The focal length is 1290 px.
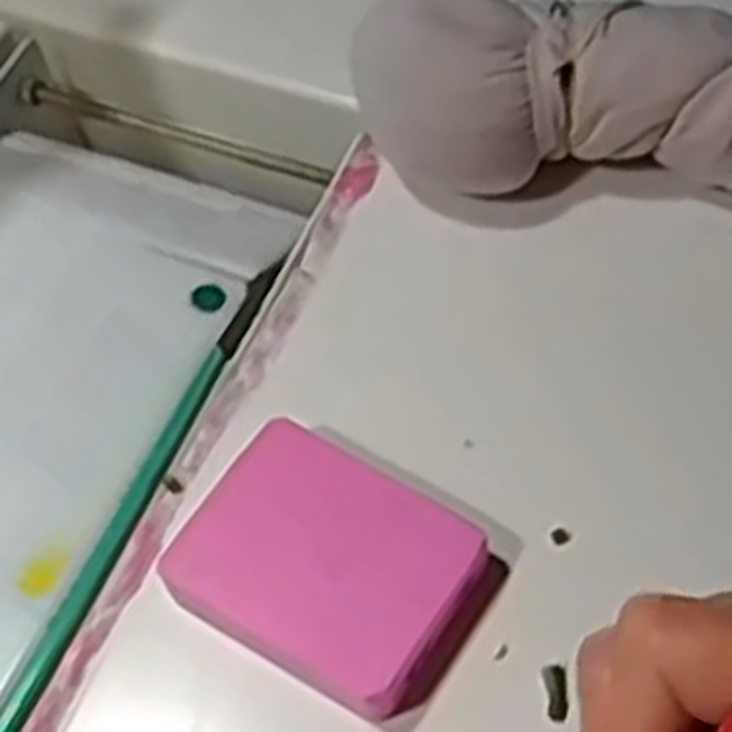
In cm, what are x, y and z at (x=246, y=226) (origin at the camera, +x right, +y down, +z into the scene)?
(-3.7, -4.4, 41.3)

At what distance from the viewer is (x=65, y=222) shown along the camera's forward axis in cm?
40.5

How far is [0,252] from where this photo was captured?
39.6 centimetres

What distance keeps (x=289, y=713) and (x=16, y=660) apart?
0.233 feet

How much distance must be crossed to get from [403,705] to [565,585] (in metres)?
0.054

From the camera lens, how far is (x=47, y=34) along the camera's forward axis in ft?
1.547

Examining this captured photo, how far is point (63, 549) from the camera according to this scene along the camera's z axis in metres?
0.347

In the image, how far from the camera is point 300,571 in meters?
0.327

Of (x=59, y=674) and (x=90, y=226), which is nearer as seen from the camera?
(x=59, y=674)

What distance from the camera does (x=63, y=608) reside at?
0.341 m

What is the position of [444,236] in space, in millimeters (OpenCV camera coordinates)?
(25, -41, 406)

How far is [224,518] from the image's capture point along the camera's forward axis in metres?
0.334

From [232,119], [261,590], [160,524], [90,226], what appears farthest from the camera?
[232,119]

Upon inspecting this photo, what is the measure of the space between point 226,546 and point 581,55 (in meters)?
0.172

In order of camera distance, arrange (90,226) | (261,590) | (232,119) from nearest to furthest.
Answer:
(261,590) < (90,226) < (232,119)

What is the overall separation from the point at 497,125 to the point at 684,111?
0.179 feet

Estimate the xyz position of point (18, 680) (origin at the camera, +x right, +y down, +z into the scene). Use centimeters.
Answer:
(-8.7, 7.9, 33.2)

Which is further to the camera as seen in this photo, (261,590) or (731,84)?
(731,84)

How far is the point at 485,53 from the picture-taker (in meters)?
0.366

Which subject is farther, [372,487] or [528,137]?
[528,137]

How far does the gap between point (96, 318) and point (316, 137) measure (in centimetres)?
11.9

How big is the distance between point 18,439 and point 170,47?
0.160 meters

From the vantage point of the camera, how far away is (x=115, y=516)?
353 millimetres
